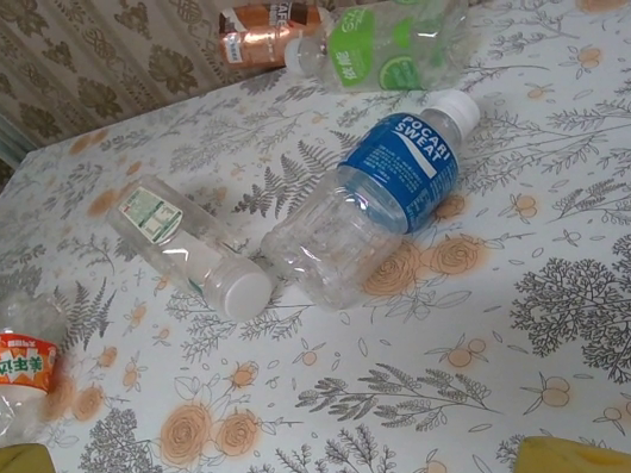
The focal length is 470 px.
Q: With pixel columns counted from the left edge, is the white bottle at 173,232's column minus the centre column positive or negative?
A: negative
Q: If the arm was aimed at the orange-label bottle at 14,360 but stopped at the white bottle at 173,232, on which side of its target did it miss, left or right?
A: right
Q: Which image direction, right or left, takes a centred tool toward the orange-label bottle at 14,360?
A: left
